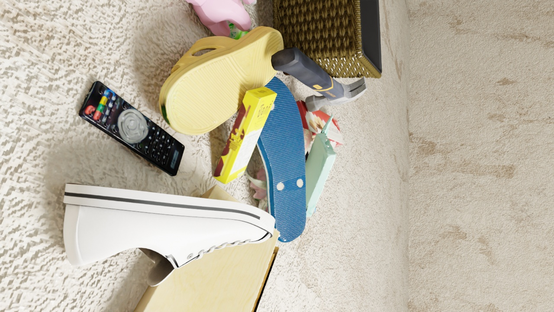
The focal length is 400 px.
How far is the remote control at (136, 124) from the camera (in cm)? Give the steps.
Edge pixels: (86, 96), (181, 160)
Real size across the view ≈ 13.2 cm
Size in the image = √((181 - 86)² + (160 - 96)²) = 115 px
Distance from the camera = focal length × real size / size in the image = 400 × 13.2 / 115 = 45.9 cm
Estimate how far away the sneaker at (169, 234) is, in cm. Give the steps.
Edge pixels: (64, 213), (271, 236)
Real size across the view ≈ 22.9 cm
Size in the image = √((271 - 64)² + (236 - 213)²) = 208 px
Distance from the camera = focal length × real size / size in the image = 400 × 22.9 / 208 = 44.0 cm
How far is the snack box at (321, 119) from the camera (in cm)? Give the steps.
Edge pixels: (296, 101), (343, 144)
Real size across the view ≈ 15.4 cm
Size in the image = √((343 - 296)² + (144 - 101)²) = 64 px
Distance from the camera = focal length × real size / size in the image = 400 × 15.4 / 64 = 96.2 cm
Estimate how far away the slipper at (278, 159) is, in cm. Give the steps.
Edge pixels: (275, 76), (286, 241)
Real size across the view ≈ 29.0 cm
Size in the image = √((286 - 275)² + (241 - 76)²) = 165 px
Distance from the camera = focal length × real size / size in the image = 400 × 29.0 / 165 = 70.3 cm
